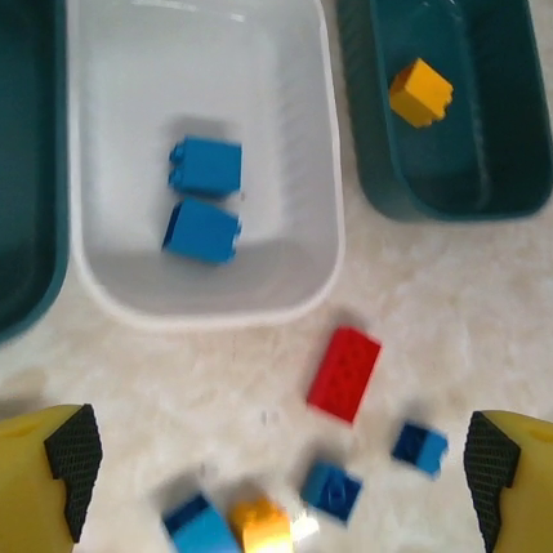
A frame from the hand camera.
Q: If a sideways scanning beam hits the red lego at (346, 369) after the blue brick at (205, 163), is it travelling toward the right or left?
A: right
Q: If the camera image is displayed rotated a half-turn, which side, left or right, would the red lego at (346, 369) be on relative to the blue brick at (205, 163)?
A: left
